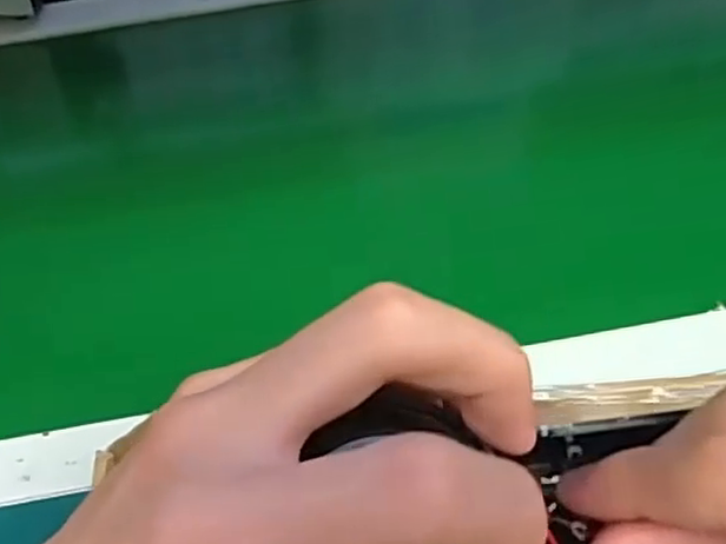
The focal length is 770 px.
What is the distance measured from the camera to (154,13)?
2.416 feet

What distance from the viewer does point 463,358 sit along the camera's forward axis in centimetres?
14.2

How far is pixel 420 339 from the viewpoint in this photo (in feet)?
0.452

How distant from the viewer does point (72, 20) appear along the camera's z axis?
712mm

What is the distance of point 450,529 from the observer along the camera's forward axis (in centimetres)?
11.5

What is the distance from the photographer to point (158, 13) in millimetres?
738
